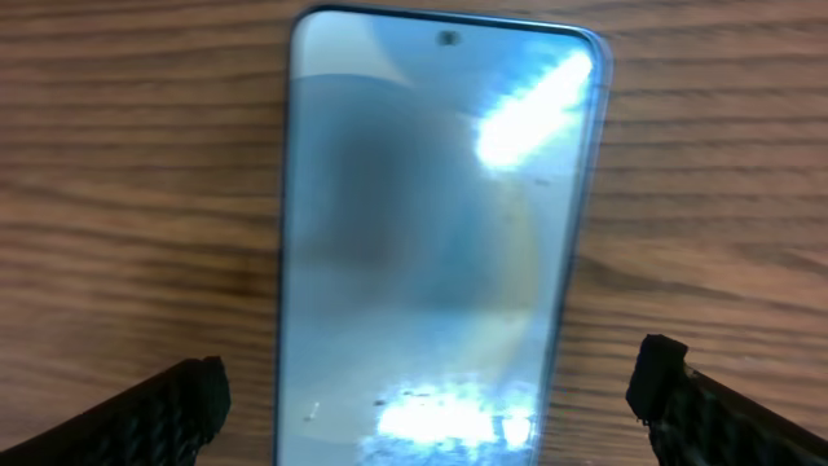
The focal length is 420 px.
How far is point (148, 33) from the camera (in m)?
0.106
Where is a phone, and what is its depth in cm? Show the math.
Position in the image: (446, 101)
Edges: (283, 233), (572, 249)
Apparent span = sqrt((572 - 283)^2 + (249 - 233)^2) = 289 px
Actual span: about 7.6 cm
Depth = focal length * actual span / apparent span = 420 * 7.6 / 289 = 11.0 cm
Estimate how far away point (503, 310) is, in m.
0.112
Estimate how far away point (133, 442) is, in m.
0.071
